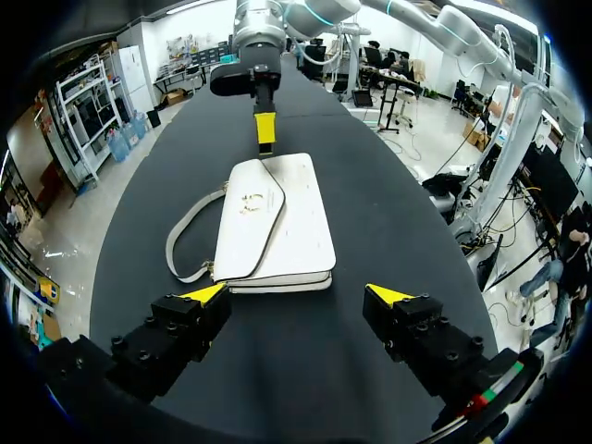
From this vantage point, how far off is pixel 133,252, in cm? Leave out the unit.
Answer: 26.4
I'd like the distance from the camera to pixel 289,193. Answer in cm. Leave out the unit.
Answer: 26.3
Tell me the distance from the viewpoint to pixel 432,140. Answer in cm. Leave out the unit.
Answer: 215.7
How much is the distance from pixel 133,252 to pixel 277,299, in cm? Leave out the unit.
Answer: 27.8
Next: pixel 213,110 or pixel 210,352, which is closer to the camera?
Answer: pixel 210,352
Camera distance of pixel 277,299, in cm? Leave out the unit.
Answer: 22.9
